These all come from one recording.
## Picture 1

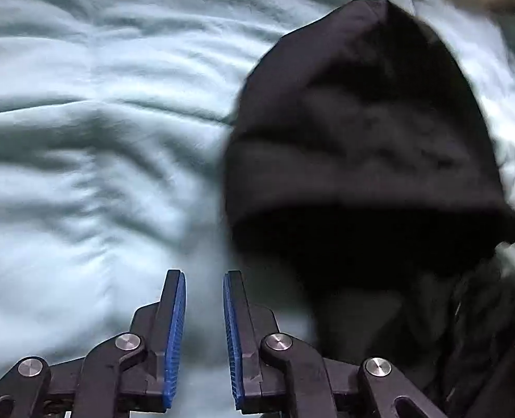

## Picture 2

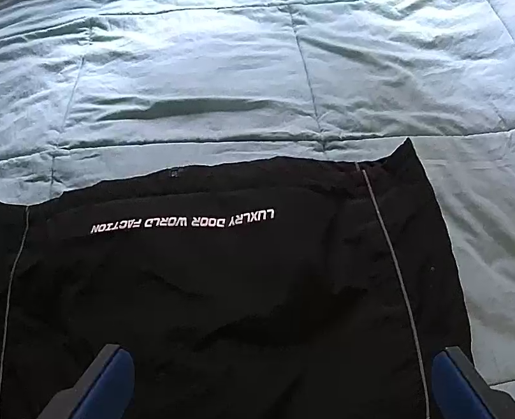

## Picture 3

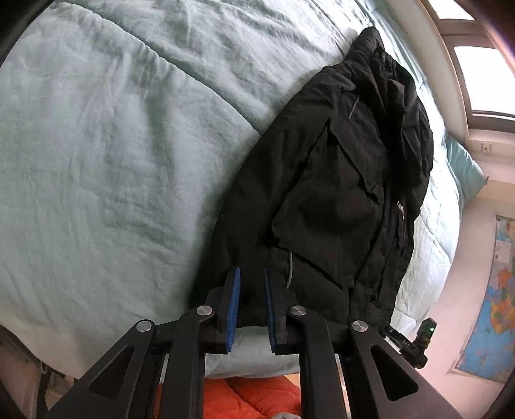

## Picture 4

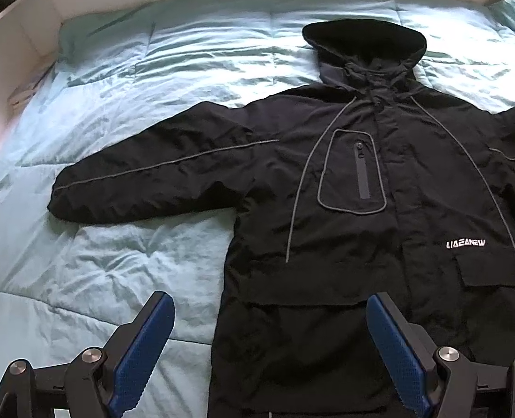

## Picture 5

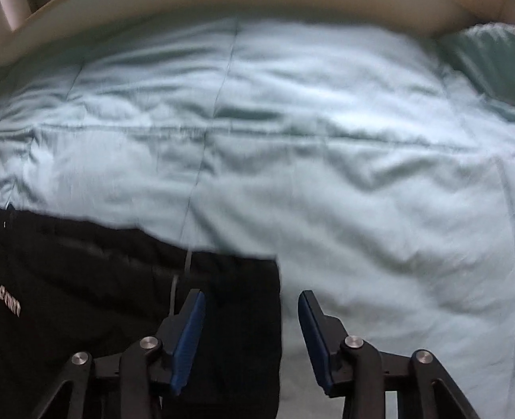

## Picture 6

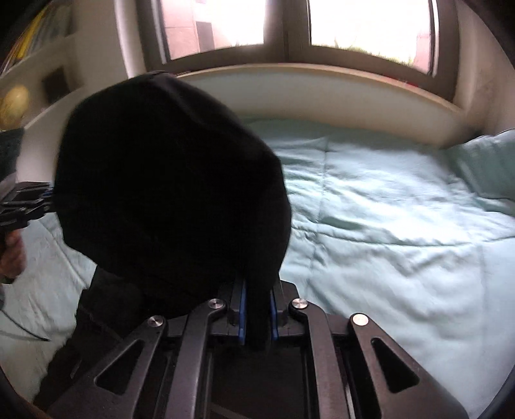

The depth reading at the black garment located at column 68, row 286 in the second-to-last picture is sixteen centimetres.
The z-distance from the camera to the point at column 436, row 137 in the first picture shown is eighteen centimetres.
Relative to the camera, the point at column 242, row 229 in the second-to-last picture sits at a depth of twenty-two centimetres.
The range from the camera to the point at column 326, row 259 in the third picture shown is twenty-one centimetres.
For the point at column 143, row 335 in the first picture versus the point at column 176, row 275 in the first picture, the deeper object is the point at column 176, row 275 in the first picture.
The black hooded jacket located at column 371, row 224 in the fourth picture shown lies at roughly thirty-seven centimetres from the camera.
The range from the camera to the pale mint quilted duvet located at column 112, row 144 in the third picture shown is ten centimetres.
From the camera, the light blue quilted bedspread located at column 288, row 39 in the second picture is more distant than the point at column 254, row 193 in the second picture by twenty-two centimetres.
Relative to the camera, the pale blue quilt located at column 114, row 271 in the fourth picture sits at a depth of forty centimetres.
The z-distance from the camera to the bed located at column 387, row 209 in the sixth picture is thirty-three centimetres.
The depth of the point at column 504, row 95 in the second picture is forty-nine centimetres.
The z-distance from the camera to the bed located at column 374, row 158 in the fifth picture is twenty-three centimetres.
